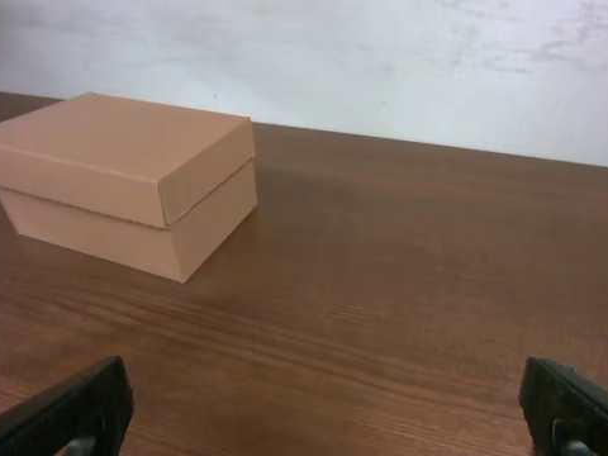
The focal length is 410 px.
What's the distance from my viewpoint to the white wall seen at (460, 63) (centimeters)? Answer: 52.3
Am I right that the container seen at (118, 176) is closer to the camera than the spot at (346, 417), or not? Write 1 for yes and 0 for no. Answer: 0
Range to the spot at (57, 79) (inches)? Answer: 28.6
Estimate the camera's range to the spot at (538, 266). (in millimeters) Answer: 370
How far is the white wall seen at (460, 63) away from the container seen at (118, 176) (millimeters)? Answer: 440
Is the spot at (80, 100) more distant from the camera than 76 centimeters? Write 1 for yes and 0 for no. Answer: 0
